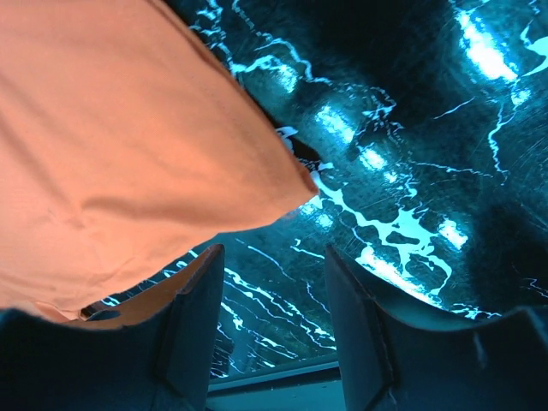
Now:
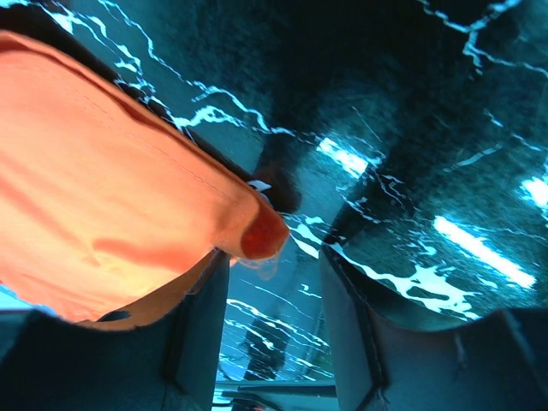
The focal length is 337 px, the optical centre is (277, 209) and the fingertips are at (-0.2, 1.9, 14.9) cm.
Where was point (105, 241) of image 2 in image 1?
[102, 198]
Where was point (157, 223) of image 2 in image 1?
[172, 172]
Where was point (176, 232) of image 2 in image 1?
[191, 184]
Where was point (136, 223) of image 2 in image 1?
[148, 173]
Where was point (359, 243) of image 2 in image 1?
[358, 189]
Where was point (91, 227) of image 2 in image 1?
[91, 182]
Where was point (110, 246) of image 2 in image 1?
[106, 203]
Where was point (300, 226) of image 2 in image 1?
[312, 172]
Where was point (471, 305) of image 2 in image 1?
[434, 247]
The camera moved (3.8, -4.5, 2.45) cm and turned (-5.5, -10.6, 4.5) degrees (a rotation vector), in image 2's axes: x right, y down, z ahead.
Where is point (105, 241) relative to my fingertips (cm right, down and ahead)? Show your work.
In image 1: (102, 198)
Lens distortion: small
Corrected for the turn = (102, 198) rotated by (5.5, 10.6, -4.5) degrees = (173, 178)
Shift in x = 173 - 105 = 68 px
Pixels from centre = 173 - 277 = -104 px
Depth = (focal length * move right - pixels from centre * move ahead) / shift = (337 * 3.8 - (-104) * 2.45) / 68 = (1280.6 - (-254.8)) / 68 = 1535.4 / 68 = 22.6 cm
Right of the camera = (x - centre x) * depth / focal length = (105 - 277) * 22.6 / 337 = -11.5 cm
Down from the camera = (y - centre y) * depth / focal length = (241 - 209) * 22.6 / 337 = 2.1 cm
From the fingertips = (right, down, depth) - fingertips = (-11.5, 2.1, 22.6) - (-0.2, 1.9, 14.9) = (-11.3, 0.2, 7.7) cm
Is that point where the fingertips would close? no
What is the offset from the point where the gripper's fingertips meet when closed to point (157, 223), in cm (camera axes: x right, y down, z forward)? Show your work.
In image 1: (172, 172)
Lens distortion: small
Corrected for the turn = (172, 172) rotated by (5.5, 10.6, -4.5) degrees = (233, 147)
Shift in x = 233 - 157 = 76 px
Pixels from centre = 233 - 277 = -44 px
Depth = (focal length * move right - pixels from centre * move ahead) / shift = (337 * 3.8 - (-44) * 2.45) / 76 = (1280.6 - (-107.8)) / 76 = 1388.4 / 76 = 18.3 cm
Right of the camera = (x - centre x) * depth / focal length = (157 - 277) * 18.3 / 337 = -6.5 cm
Down from the camera = (y - centre y) * depth / focal length = (223 - 209) * 18.3 / 337 = 0.8 cm
From the fingertips = (right, down, depth) - fingertips = (-6.5, 0.8, 18.3) - (-0.2, 1.9, 14.9) = (-6.3, -1.1, 3.4) cm
Is that point where the fingertips would close? no
